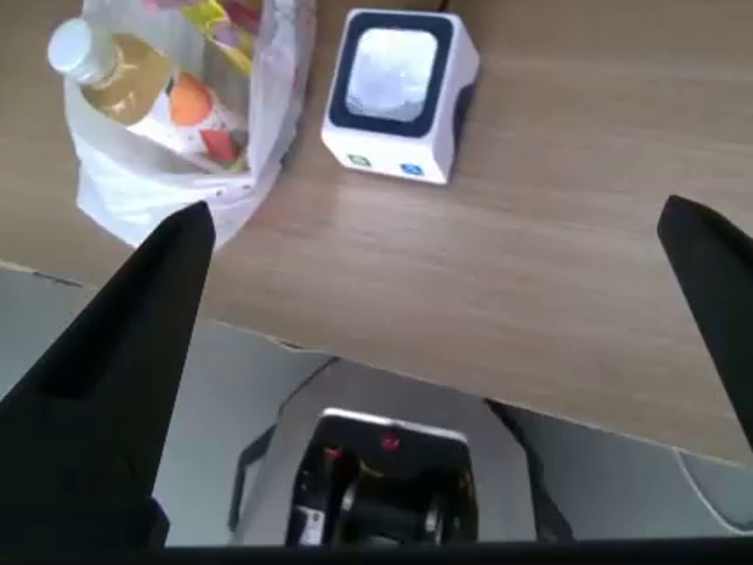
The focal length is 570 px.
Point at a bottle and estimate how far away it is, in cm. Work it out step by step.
Pixel: (140, 91)
Edge pixels: (129, 127), (172, 64)
Size in the image = sqrt((172 - 129)**2 + (127 - 64)**2) = 76 px
True size ~ 5.9 cm
Distance from the camera = focal length * true size / size in the image = 570 * 5.9 / 76 = 44.2 cm
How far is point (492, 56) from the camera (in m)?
0.462
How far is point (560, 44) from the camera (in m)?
0.446
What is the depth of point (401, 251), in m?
0.441
